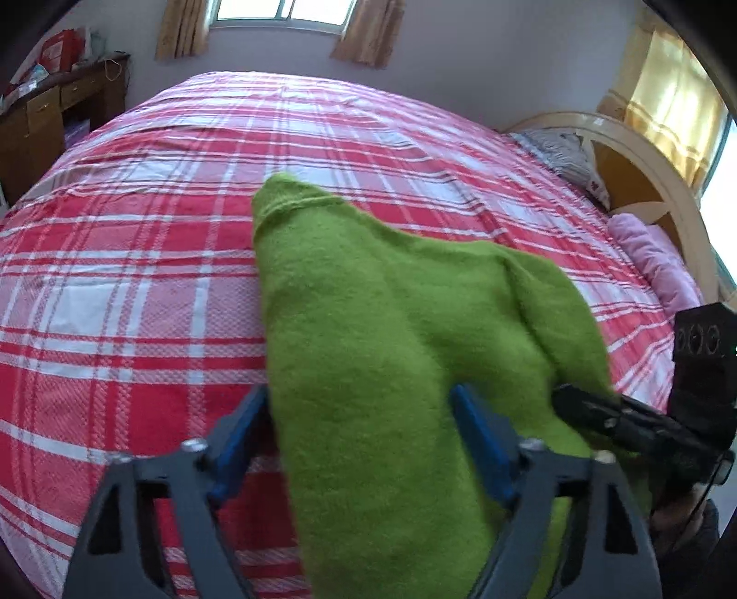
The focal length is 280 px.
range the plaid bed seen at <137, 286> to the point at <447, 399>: 7.0 inches
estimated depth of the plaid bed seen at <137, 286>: 5.1 inches
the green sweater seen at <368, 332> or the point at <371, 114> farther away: The point at <371, 114>
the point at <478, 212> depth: 12.8 inches
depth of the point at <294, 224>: 5.5 inches
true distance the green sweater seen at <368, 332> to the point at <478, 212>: 11.7 inches
